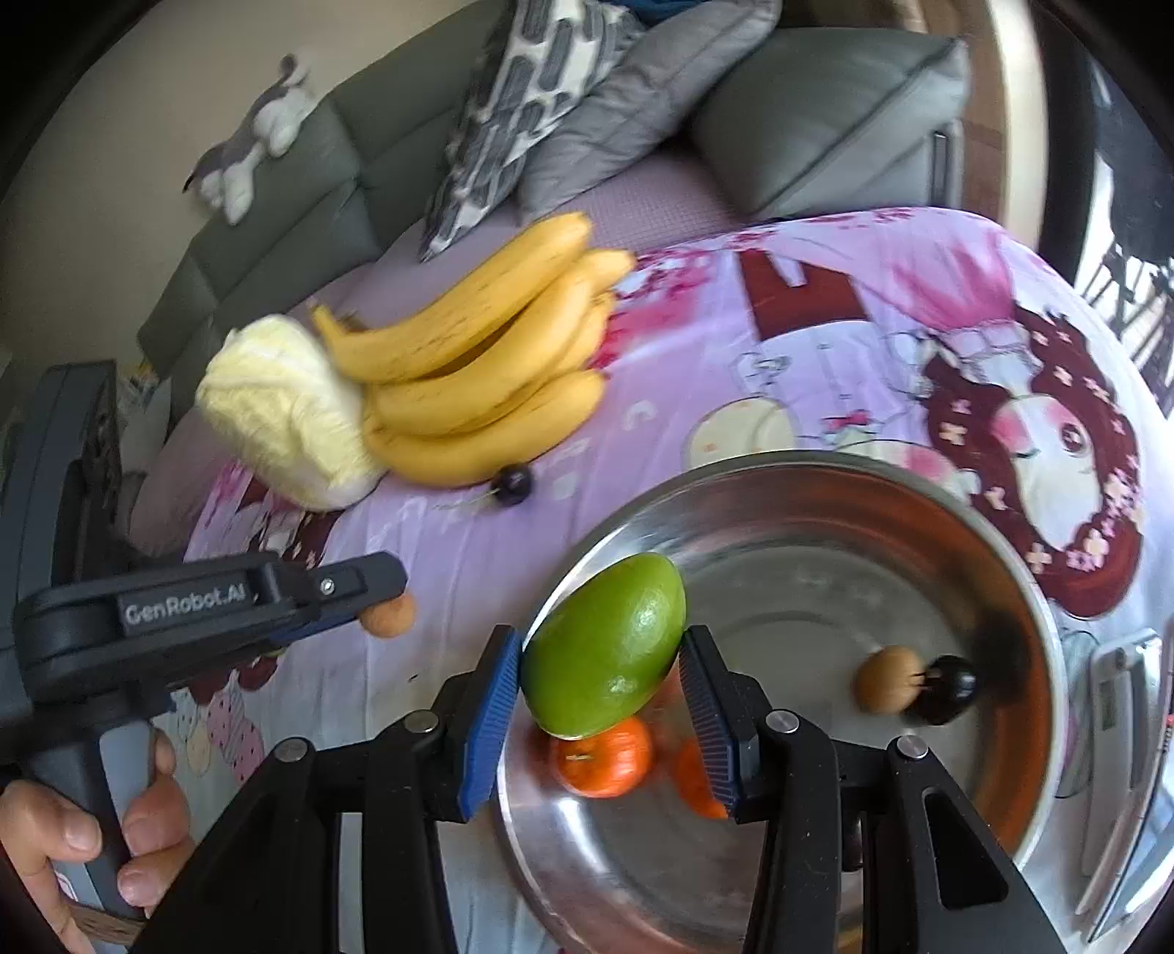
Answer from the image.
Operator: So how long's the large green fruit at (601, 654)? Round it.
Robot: 5 cm.
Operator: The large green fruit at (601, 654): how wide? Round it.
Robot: 3 cm.
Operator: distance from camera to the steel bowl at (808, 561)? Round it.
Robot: 18 cm.
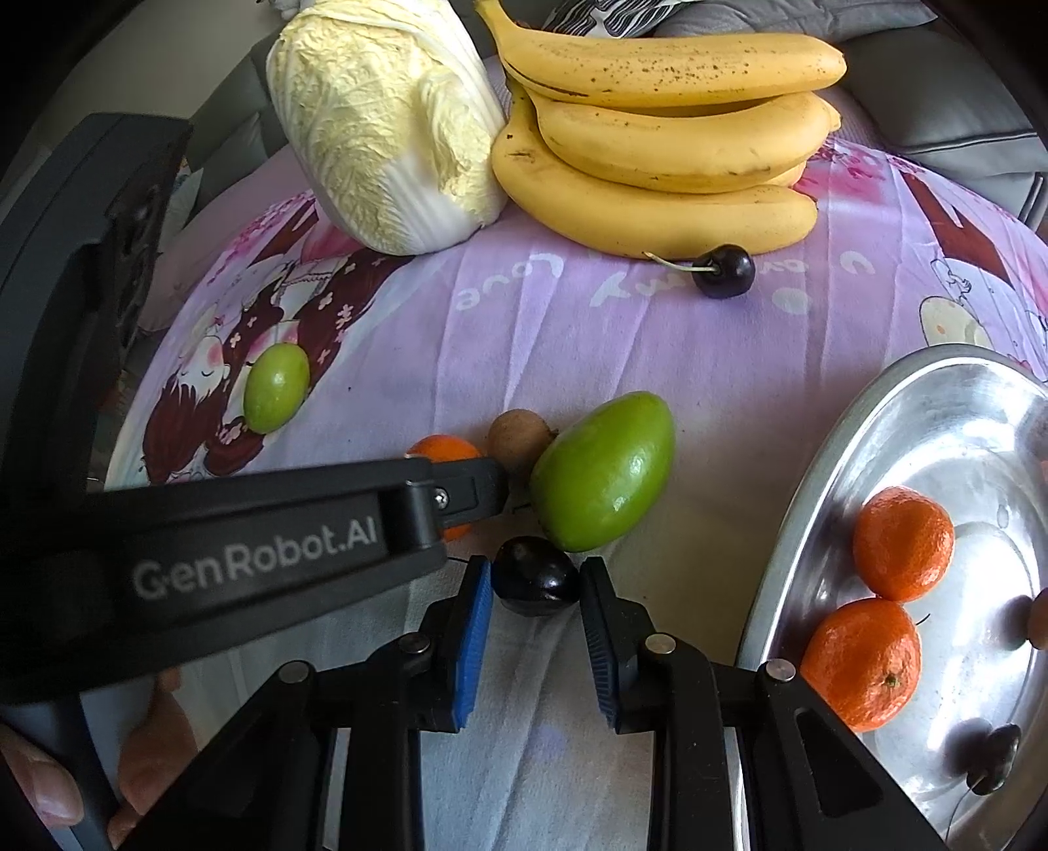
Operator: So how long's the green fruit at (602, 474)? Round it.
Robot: 5 cm.
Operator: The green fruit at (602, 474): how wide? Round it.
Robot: 3 cm.
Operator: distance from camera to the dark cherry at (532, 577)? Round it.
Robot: 11 cm.
